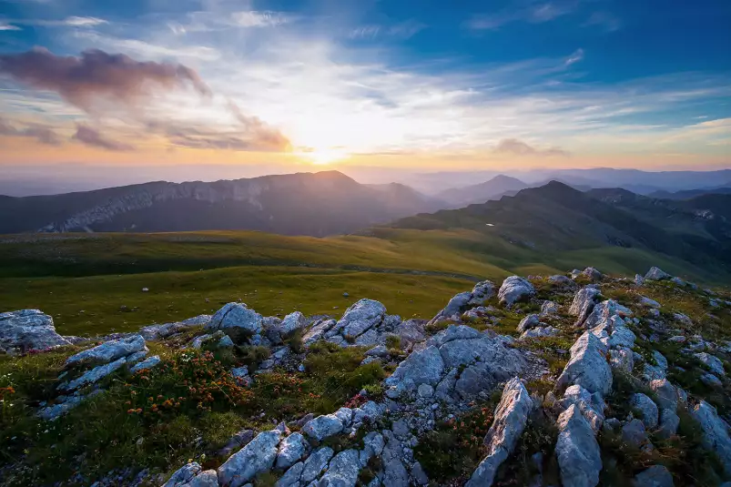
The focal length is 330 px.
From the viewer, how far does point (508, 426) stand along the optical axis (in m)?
11.7

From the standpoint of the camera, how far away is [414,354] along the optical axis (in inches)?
682

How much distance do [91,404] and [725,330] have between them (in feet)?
124

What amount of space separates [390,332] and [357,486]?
14.7 meters

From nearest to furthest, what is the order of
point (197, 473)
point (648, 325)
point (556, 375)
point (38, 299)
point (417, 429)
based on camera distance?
point (197, 473) → point (417, 429) → point (556, 375) → point (648, 325) → point (38, 299)

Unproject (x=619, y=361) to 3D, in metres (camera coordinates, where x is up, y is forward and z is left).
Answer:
(-5.64, 15.83, -12.11)

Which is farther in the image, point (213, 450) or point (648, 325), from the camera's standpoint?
point (648, 325)

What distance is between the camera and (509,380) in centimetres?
1593

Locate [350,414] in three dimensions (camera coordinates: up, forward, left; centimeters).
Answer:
(-689, 1338, 62)

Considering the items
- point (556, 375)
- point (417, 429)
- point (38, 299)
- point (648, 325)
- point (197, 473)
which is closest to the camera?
point (197, 473)

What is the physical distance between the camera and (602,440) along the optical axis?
36.6ft

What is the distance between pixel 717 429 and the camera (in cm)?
1273

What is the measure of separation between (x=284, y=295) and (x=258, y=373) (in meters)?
49.8

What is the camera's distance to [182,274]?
74.4 m

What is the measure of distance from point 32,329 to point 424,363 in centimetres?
2653

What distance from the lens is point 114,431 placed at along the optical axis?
12336mm

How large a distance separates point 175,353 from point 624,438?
62.8 feet

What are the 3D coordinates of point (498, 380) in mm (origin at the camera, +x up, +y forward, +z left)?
(-6811, 16453, -6585)

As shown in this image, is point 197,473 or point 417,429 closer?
point 197,473

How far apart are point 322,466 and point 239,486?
263 centimetres

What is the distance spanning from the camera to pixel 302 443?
1201 cm

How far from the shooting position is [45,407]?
13531 mm

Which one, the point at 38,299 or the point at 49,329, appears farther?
the point at 38,299
